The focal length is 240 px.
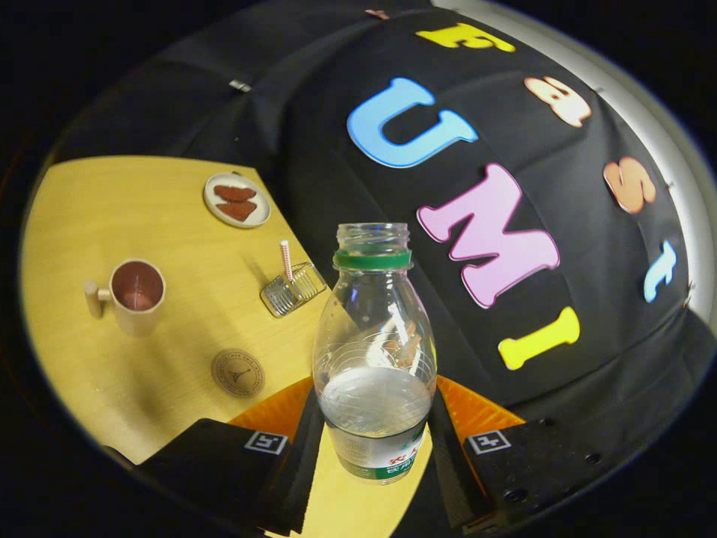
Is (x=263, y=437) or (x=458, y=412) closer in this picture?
(x=263, y=437)

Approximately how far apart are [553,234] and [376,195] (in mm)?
497

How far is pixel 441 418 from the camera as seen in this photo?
0.278ft

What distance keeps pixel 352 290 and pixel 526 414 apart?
100.5cm

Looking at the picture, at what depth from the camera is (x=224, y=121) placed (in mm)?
698

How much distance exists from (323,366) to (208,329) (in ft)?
1.124

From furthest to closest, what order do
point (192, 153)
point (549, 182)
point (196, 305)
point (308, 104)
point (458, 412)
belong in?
1. point (192, 153)
2. point (308, 104)
3. point (549, 182)
4. point (196, 305)
5. point (458, 412)

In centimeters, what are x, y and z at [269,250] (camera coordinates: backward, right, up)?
(-58.6, -22.5, 5.4)

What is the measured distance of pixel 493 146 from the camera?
485mm

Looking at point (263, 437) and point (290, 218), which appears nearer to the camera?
point (263, 437)

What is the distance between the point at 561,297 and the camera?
51.7cm

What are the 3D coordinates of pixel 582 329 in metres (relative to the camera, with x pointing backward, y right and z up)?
(-0.507, 0.705, -0.215)

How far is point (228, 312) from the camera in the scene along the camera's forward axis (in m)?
0.395

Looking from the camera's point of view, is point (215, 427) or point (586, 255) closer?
point (215, 427)

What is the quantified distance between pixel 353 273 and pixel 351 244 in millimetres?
13

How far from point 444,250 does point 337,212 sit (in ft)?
1.040

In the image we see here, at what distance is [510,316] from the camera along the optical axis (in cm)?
58.0

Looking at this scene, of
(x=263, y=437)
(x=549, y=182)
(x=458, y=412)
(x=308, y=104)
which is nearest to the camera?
(x=263, y=437)

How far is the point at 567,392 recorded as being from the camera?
0.528 meters

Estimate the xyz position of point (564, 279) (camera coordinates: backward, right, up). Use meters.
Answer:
(-0.504, 0.571, -0.025)

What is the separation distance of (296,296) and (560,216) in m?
0.688

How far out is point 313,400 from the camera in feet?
0.354

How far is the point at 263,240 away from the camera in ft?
1.937
